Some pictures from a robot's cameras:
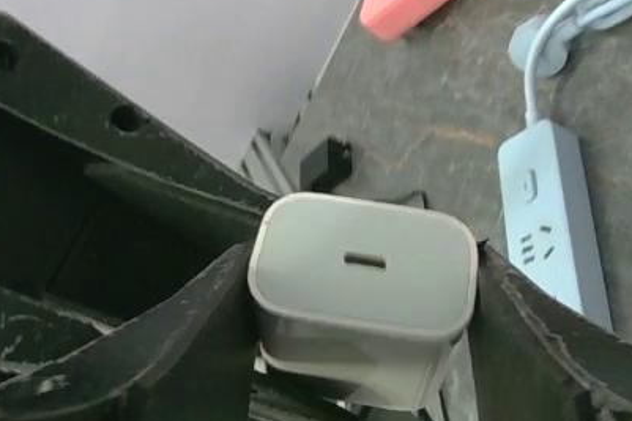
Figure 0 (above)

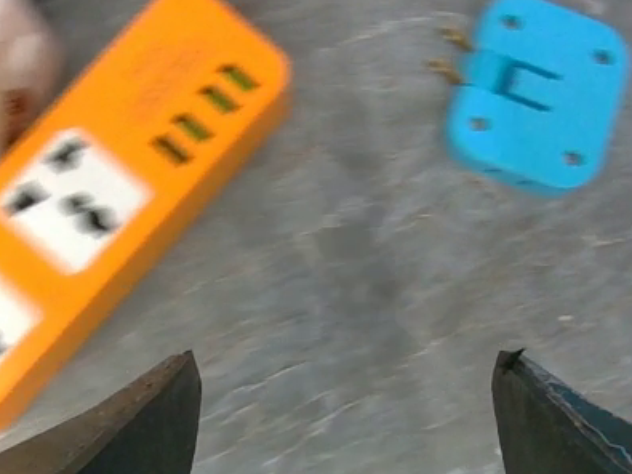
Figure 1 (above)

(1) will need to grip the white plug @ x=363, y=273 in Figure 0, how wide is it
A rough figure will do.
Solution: 4 cm
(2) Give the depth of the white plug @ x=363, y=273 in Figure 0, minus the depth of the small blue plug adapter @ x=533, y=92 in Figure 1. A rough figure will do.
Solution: -12 cm
